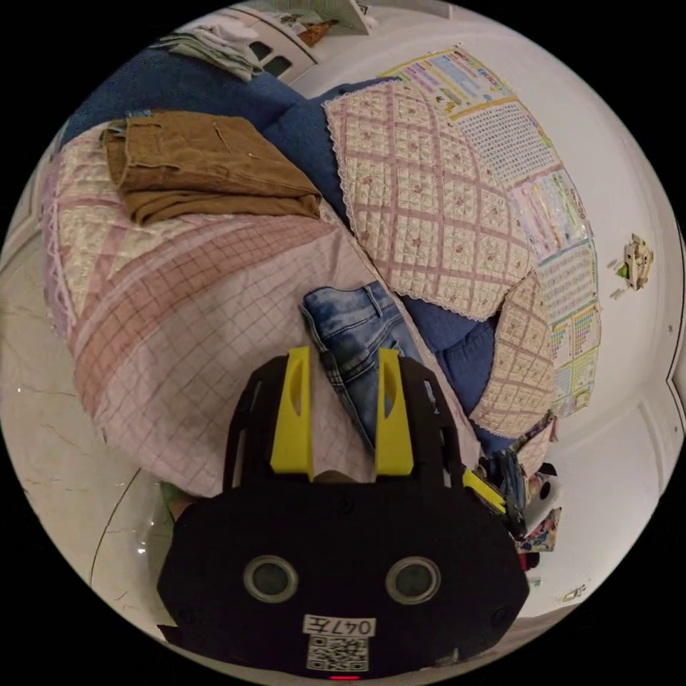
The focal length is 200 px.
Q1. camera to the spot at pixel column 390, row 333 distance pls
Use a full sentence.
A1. Seen from the camera, the spot at pixel column 390, row 333 lies at a depth of 50.3 centimeters.

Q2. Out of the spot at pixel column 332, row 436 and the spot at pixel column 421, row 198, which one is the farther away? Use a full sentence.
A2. From the camera's viewpoint, the farther of the spot at pixel column 332, row 436 and the spot at pixel column 421, row 198 is the spot at pixel column 421, row 198.

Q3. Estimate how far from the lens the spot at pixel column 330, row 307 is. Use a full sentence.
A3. The spot at pixel column 330, row 307 sits 31.2 centimeters from the camera.

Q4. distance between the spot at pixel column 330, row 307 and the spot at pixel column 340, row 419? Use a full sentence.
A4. The segment joining the spot at pixel column 330, row 307 and the spot at pixel column 340, row 419 has a length of 17.2 centimeters.

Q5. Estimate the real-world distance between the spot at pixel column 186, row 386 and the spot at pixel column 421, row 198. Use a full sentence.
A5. The estimated distance from the spot at pixel column 421, row 198 to the spot at pixel column 186, row 386 is 84.4 centimeters.

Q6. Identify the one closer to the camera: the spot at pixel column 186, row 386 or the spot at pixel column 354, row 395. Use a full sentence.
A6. Of the spot at pixel column 186, row 386 and the spot at pixel column 354, row 395, the camera is closer to the spot at pixel column 186, row 386.

